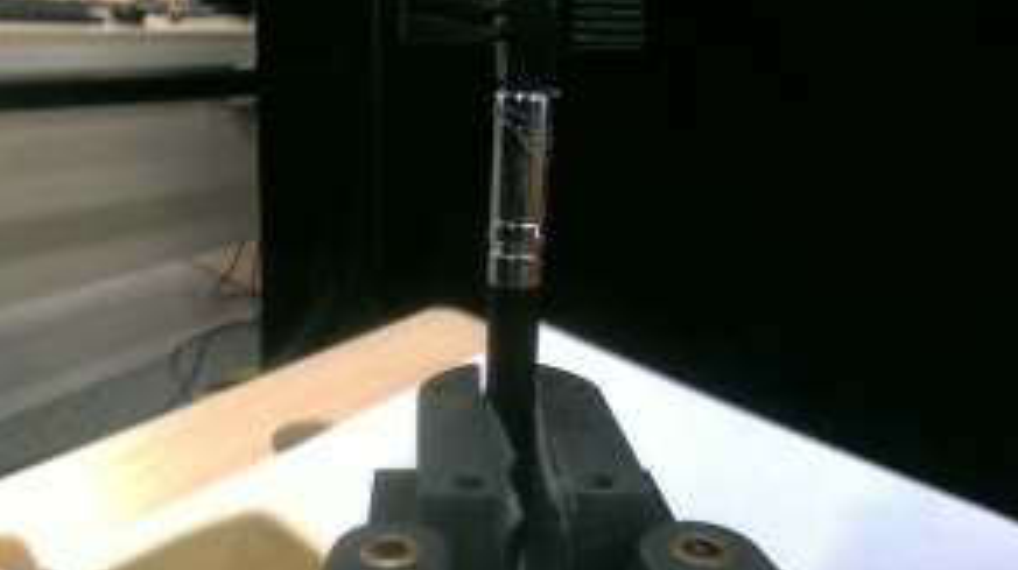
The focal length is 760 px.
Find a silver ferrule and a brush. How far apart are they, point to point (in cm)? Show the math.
Silver ferrule: at (519, 117), depth ≈ 8.8 cm
Brush: at (12, 561), depth ≈ 18.0 cm
Difference in the image plane ≈ 13.3 cm
Depth difference = 18.0 - 8.8 = 9.2 cm
Distance = sqrt(difference in the image plane^2 + depth difference^2) = sqrt(13.3^2 + 9.2^2) = 16.2 cm
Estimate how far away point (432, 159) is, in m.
1.369
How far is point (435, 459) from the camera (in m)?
0.084
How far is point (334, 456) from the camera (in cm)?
45.1
